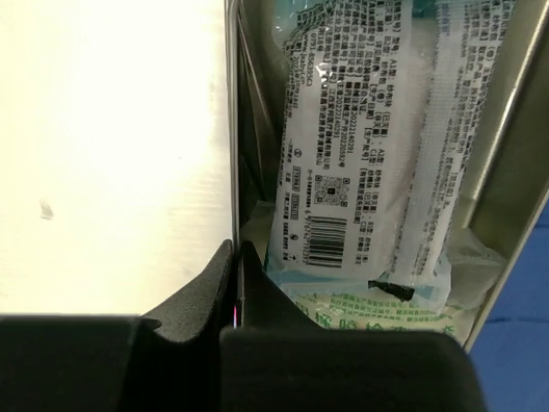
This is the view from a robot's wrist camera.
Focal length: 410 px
depth margin the spot at (163, 89) over the spot at (422, 319): 2.6 cm
direct distance the spot at (499, 311)–the spot at (100, 185): 22.7 cm
the spot at (499, 311) depth: 23.6 cm
measured depth of the spot at (21, 402): 2.9 cm
the spot at (314, 263) depth: 12.8 cm
